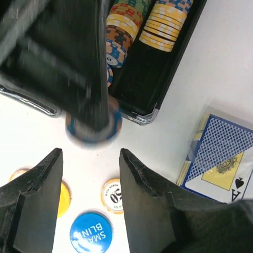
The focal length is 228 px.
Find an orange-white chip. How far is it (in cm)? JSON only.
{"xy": [114, 195], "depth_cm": 26.6}
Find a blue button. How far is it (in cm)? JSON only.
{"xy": [90, 232], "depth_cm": 26.7}
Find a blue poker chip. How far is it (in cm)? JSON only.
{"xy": [91, 135], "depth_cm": 15.0}
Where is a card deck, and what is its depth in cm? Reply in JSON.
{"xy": [224, 158], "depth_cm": 24.7}
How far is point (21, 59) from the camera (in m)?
0.118
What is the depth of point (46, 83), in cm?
12.7
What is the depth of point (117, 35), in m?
0.243
